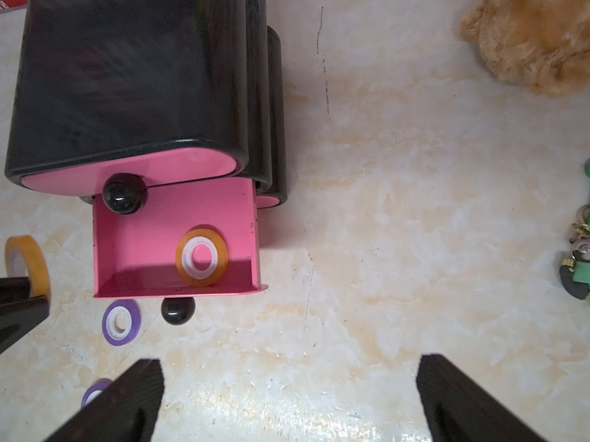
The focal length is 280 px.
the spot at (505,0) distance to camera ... 25.7 cm.
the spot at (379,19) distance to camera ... 36.3 cm.
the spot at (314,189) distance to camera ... 34.5 cm.
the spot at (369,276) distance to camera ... 31.6 cm.
